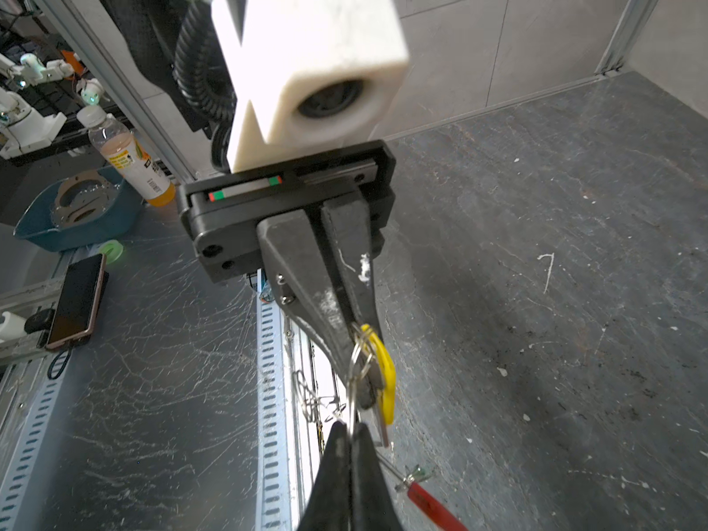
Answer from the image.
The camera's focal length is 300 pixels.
Guess how far the yellow key at 385,372 is from the lens. Tell me briefly.
Answer:
Somewhere near 12.2 centimeters.
i need the depth for the spot at 158,366
Tell me briefly.
Answer:
I'd estimate 46.6 centimeters.
how about the spot at 135,302, is it farther than 91 centimeters from the camera
Yes or no?
Answer:
no
How far is the spot at 135,302 located from the yellow key at 385,372? Tell me briefly.
Answer:
roughly 58.8 centimeters
